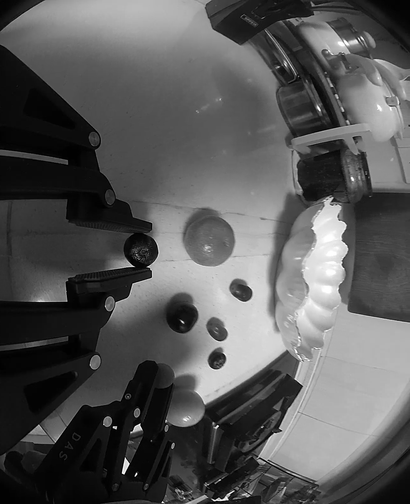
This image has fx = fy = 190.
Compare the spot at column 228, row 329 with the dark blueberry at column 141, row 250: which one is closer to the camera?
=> the dark blueberry at column 141, row 250
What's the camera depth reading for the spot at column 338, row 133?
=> approximately 20.2 centimeters
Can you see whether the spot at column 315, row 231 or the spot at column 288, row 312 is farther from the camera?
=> the spot at column 315, row 231
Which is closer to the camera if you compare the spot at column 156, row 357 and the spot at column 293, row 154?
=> the spot at column 156, row 357
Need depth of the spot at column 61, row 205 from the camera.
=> approximately 11.4 centimeters
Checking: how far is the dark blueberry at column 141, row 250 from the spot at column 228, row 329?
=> approximately 16.1 centimeters
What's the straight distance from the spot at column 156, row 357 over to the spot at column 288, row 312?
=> approximately 16.6 centimeters
